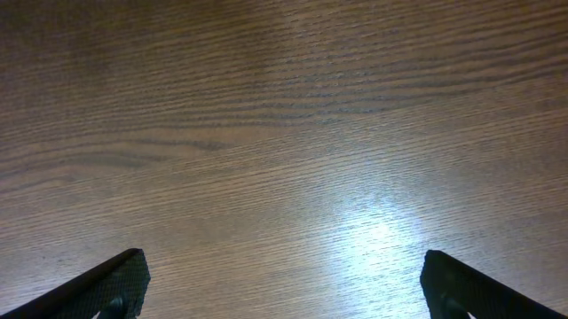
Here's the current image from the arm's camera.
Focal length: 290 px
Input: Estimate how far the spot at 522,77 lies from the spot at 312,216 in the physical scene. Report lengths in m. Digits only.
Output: 0.161
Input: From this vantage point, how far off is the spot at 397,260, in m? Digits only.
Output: 0.212
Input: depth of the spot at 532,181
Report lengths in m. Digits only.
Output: 0.201
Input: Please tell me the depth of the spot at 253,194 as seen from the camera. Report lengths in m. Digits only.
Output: 0.192
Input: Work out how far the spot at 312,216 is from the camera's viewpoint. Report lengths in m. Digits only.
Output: 0.199
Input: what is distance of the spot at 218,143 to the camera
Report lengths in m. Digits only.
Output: 0.182
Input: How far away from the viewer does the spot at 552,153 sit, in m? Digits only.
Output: 0.196
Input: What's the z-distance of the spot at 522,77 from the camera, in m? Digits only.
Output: 0.181
